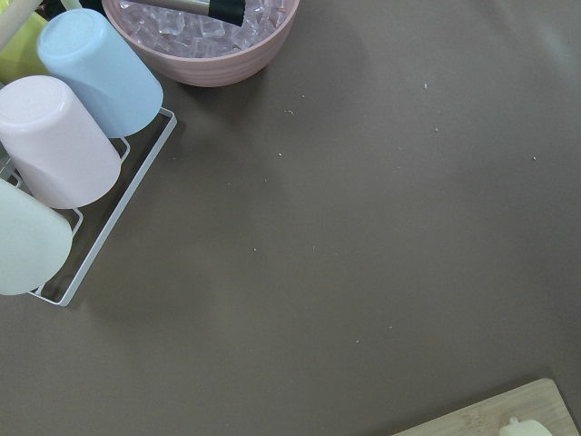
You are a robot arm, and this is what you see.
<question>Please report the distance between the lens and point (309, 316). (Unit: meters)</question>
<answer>approximately 0.410 m</answer>
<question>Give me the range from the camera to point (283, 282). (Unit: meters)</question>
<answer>approximately 0.420 m</answer>
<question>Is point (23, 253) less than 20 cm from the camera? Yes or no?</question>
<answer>no</answer>
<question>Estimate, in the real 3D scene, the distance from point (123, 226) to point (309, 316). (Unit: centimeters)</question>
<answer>approximately 20.9 cm</answer>
